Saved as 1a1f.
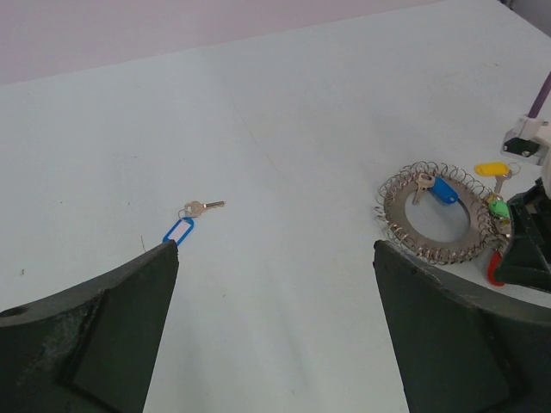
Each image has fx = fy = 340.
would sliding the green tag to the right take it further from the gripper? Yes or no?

Yes

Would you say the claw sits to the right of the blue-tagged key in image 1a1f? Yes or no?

No

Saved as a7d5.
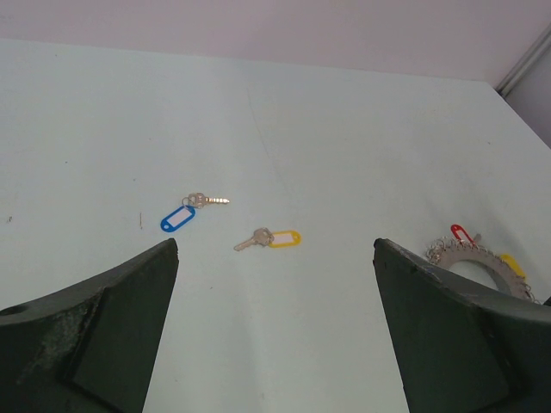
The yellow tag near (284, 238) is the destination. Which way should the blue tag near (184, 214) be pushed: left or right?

Right

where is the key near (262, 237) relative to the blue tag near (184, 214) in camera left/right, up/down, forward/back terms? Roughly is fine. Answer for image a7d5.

10 cm right, 3 cm down, 1 cm forward

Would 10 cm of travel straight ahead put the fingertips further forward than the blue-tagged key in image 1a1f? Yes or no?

No

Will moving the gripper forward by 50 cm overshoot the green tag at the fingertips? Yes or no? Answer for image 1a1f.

Yes

